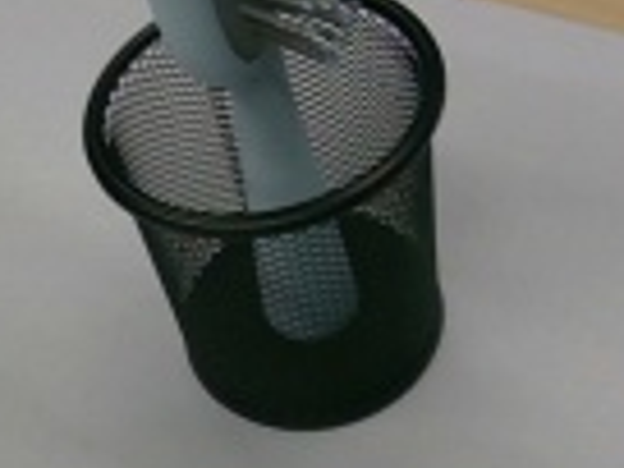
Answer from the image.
Can you tell if the surface at column 406, row 273 is closer to the camera than the surface at column 57, row 112? (Y/N)

Y

Now determine: the surface at column 424, row 300 or the surface at column 502, row 6, which is farther from the camera?

surface at column 502, row 6

Depth order question: does the surface at column 571, row 135 come after the surface at column 286, row 373 going away from the camera? (Y/N)

Y

how far away is the surface at column 126, row 369 from the camera in this shot
Answer in mm. Number only.

322

Find the real distance, not the image one, between the surface at column 126, row 369 and the surface at column 286, row 373. Answer in mm. Number only.

67

